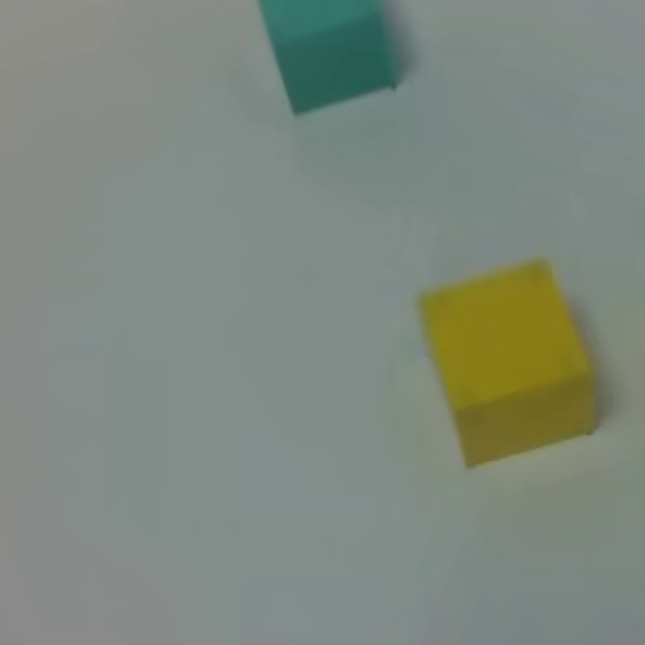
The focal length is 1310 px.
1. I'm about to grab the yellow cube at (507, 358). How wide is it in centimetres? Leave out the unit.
4.1
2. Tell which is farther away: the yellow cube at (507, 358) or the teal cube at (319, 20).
teal cube
